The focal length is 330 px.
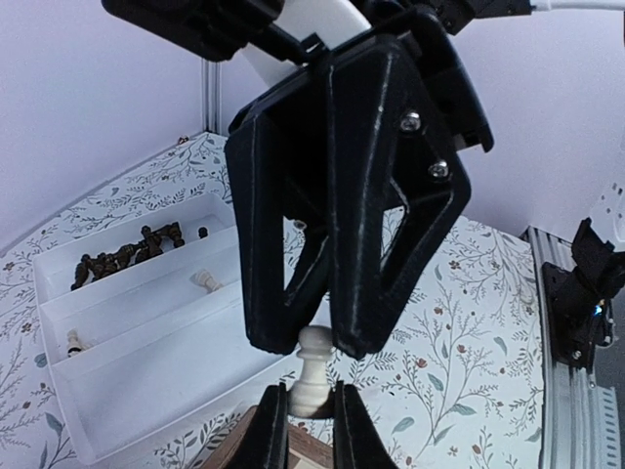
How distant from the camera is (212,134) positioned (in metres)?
0.69

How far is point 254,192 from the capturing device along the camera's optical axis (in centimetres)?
10.2

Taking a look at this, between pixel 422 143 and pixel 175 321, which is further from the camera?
pixel 175 321

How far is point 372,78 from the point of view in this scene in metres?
0.08

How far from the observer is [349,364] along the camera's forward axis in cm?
30.6

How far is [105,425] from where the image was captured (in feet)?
0.71

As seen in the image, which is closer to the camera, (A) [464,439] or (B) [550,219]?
(A) [464,439]

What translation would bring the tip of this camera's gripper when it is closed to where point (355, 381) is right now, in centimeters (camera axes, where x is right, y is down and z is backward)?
(4.4, 9.2, -20.0)

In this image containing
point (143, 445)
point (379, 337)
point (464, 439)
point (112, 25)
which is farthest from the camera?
point (112, 25)

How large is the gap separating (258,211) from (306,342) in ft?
0.14

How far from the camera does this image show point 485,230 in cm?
52.1

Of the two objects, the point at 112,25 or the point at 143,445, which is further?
the point at 112,25

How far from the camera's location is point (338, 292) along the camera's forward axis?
0.238ft

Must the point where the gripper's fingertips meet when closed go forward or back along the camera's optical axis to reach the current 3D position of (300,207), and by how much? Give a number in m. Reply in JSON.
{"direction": "forward", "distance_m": 0.036}

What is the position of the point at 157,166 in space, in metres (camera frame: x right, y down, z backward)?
(-0.278, -0.116, -0.561)

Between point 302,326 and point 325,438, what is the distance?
4.2 centimetres

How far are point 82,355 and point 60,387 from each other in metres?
0.04

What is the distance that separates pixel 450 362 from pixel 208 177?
46.1 centimetres

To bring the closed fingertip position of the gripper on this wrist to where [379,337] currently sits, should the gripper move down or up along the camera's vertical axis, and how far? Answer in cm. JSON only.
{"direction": "up", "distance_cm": 2.6}

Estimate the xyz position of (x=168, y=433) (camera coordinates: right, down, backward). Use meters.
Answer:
(-0.119, 0.171, -0.228)

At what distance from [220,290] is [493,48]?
0.54 meters

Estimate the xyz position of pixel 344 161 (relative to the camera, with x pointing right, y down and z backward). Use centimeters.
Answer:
(0.9, -1.7, -8.0)

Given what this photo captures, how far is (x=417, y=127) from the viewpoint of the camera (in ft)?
0.30

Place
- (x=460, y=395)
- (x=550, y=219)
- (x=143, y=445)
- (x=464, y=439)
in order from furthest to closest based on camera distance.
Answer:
(x=550, y=219) > (x=460, y=395) > (x=464, y=439) > (x=143, y=445)

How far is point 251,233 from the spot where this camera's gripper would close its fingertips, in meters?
0.05

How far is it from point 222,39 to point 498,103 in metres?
0.54

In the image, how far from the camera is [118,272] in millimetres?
346
